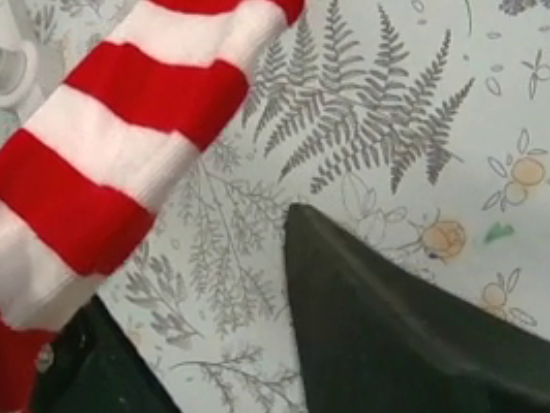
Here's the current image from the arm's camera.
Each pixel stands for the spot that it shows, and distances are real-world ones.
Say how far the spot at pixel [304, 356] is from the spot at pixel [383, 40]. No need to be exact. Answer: about 29 centimetres
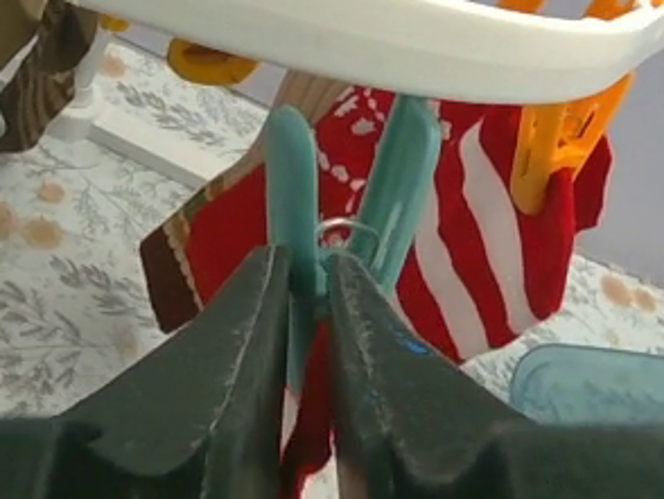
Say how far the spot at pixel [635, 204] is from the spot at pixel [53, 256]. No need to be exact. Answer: about 59 centimetres
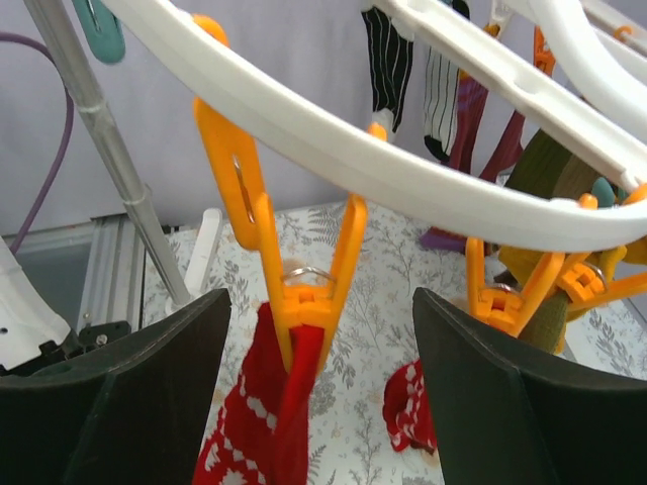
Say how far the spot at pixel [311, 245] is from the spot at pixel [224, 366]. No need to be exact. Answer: about 23 centimetres
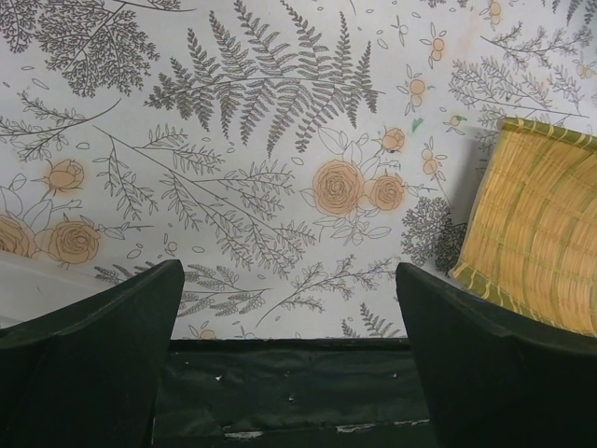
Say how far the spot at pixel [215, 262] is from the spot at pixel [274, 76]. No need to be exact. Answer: about 13 centimetres
